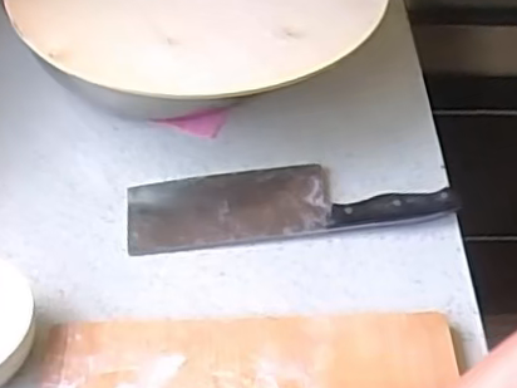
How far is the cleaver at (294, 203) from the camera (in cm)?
70.1
